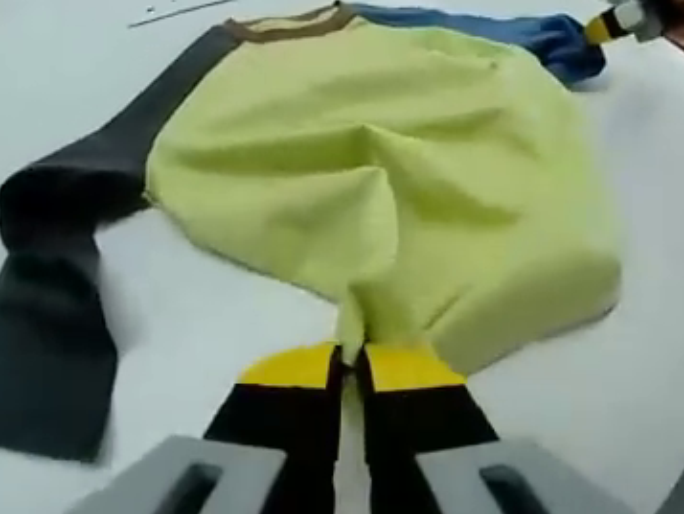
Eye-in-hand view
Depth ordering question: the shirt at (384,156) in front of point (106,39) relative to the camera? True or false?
true

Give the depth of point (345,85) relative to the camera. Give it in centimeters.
25.6

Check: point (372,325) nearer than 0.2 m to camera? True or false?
true

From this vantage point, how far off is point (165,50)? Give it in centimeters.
30.8

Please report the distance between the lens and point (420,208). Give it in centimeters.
19.2

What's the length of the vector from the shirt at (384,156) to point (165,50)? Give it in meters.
0.251

